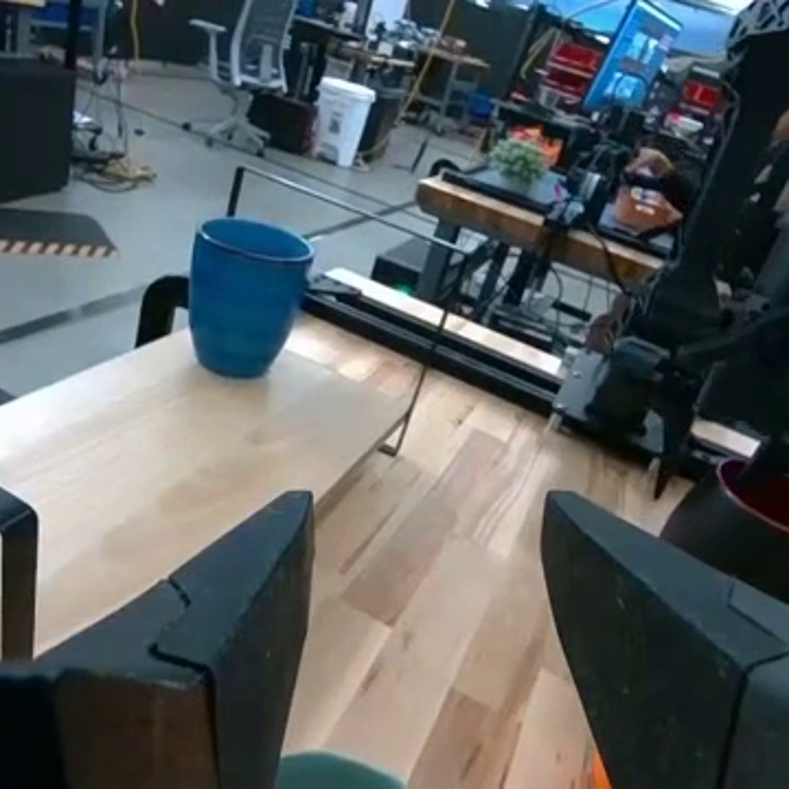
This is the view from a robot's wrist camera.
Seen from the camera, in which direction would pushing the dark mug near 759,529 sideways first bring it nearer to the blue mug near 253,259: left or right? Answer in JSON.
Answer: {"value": "left"}
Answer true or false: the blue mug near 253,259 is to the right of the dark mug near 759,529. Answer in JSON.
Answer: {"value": "false"}
